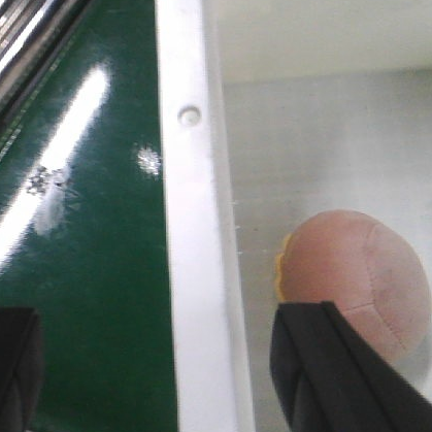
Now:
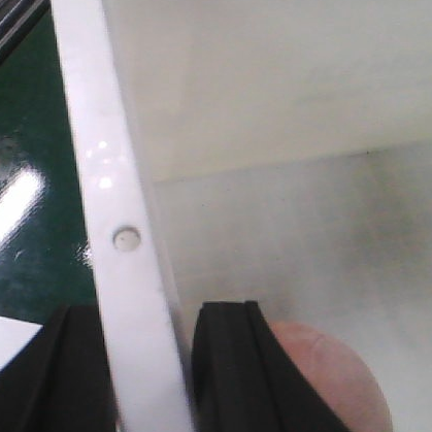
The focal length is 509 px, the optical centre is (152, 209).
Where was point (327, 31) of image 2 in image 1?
out of view
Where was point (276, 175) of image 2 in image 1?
[378, 88]
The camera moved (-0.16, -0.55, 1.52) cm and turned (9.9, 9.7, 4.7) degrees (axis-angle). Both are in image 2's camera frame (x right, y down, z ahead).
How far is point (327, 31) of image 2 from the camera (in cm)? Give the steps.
Match in image 1: out of view, so can't triangulate
Estimated depth: about 25.5 cm
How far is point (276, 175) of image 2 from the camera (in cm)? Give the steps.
Match in image 1: (378, 88)
Lens distortion: small
Without the rotation = (378, 88) rotated by (-9.9, -9.7, -4.7) degrees = (270, 169)
Shift in x = 270 - 276 = -6 px, too small to triangulate
Estimated depth: about 38.2 cm
